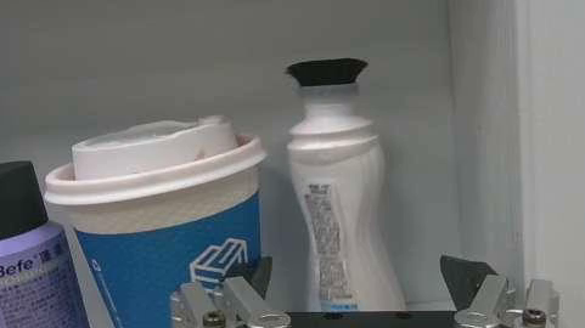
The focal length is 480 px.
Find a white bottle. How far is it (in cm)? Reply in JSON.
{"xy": [339, 197], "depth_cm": 20.6}
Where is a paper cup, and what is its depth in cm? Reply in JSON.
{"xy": [158, 252], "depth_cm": 17.7}
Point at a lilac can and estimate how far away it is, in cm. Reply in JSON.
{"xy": [18, 306], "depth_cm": 18.8}
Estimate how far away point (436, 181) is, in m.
0.269
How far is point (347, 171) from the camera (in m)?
0.204
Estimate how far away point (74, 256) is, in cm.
28.2
